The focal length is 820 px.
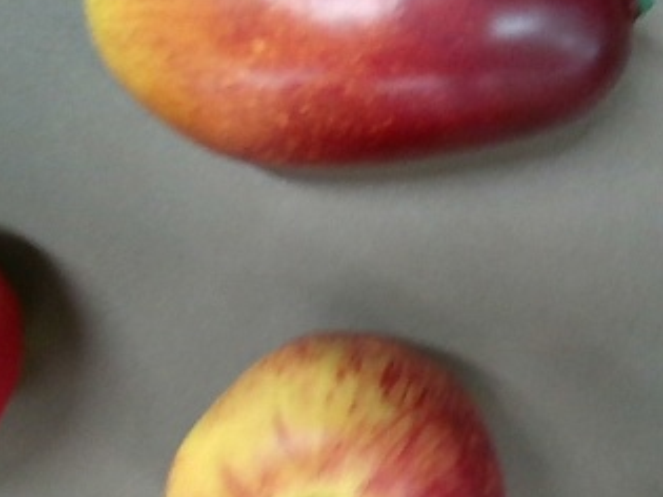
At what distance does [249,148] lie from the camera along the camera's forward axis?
0.591 ft

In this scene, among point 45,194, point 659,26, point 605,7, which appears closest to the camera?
point 605,7

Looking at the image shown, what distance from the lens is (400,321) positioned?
21.5 centimetres

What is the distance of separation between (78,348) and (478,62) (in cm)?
14.0

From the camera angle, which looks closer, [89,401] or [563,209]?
[563,209]

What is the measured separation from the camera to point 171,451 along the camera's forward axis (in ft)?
0.755

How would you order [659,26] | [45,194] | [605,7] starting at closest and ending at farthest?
[605,7]
[659,26]
[45,194]

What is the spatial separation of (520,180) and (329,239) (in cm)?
5.2

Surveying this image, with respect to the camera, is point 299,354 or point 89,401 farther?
point 89,401

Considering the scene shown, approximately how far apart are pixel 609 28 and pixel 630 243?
6.2 cm

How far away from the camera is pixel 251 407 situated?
0.163m

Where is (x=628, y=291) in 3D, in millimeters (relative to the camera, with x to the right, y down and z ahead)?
(75, 11, 202)

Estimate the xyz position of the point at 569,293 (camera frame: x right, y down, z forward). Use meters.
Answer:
(0.061, 0.012, 0.205)

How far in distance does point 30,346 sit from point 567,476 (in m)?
0.153

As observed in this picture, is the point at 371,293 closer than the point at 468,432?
No

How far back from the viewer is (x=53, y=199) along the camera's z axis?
0.233 metres

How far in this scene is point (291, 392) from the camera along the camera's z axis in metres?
0.162

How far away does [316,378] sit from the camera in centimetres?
16.4

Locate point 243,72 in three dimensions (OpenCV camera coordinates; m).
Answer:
(-0.017, -0.035, 0.167)

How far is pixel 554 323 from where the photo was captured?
20.6 centimetres

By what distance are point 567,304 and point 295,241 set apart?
0.073 metres

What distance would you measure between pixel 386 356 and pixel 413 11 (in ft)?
0.232

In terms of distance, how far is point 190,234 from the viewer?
0.226m
